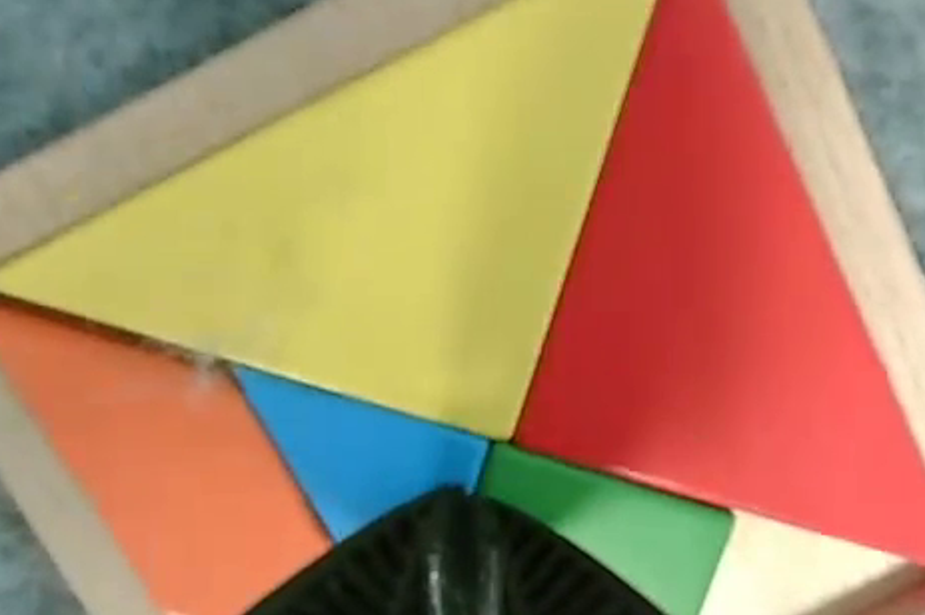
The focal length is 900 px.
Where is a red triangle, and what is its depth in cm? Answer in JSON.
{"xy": [712, 372], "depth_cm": 11.9}
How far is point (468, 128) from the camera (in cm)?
11.1
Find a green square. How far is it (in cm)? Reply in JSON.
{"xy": [664, 542], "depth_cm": 12.2}
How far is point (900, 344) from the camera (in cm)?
12.1
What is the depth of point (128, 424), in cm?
11.7
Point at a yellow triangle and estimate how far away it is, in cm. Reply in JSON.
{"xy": [374, 248], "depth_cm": 11.3}
